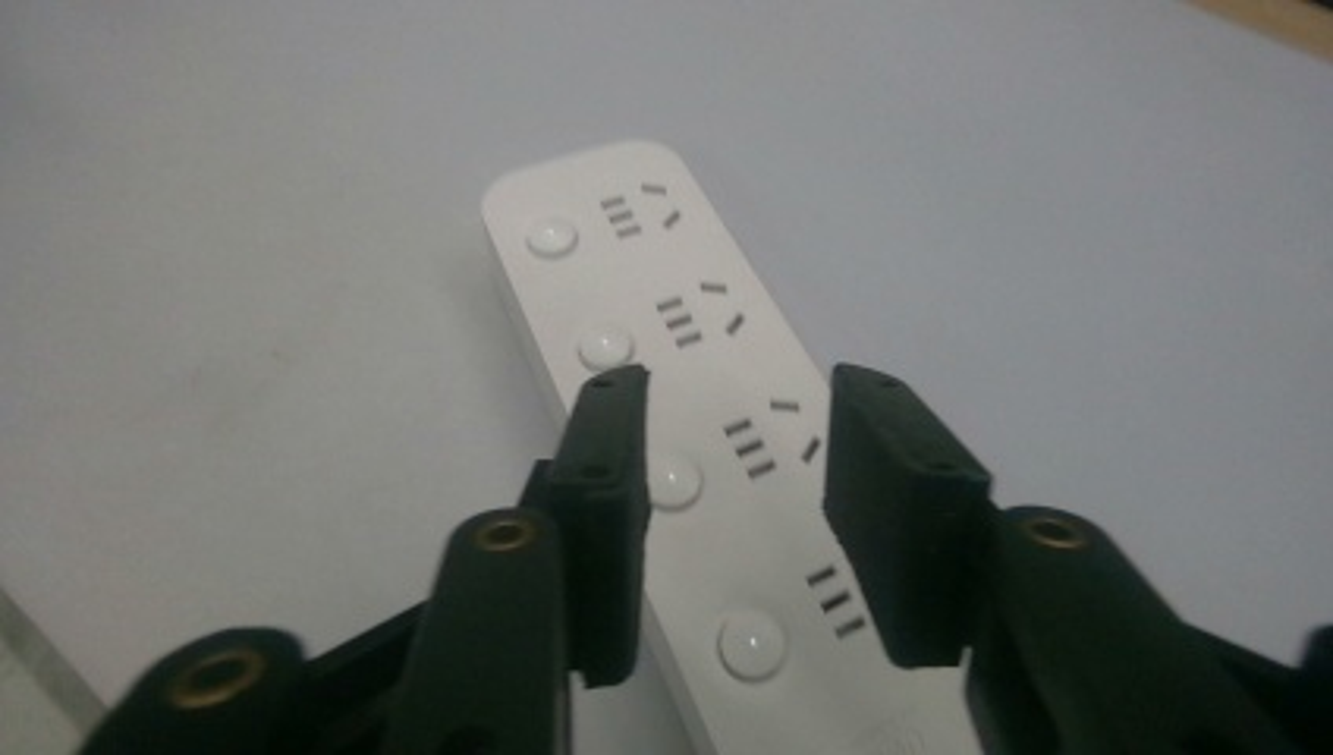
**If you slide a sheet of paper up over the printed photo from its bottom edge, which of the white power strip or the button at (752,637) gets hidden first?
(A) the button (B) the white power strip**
A

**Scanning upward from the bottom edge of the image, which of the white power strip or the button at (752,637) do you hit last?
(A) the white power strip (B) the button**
A

